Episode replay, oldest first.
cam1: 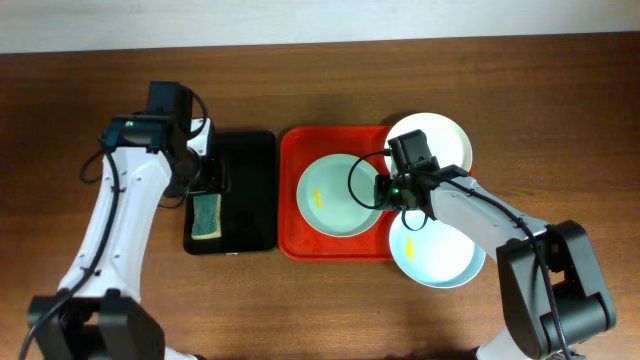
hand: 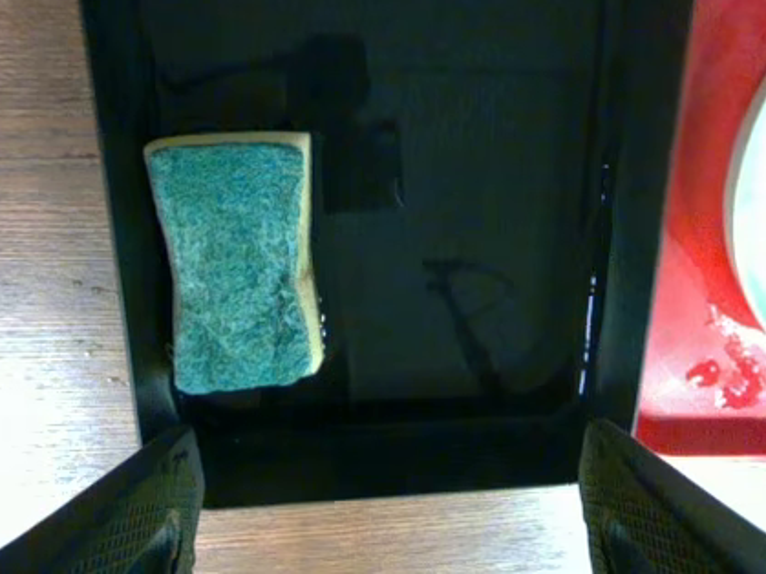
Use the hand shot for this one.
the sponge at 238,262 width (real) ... 5.0cm
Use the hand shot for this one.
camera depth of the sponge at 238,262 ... 20.5cm
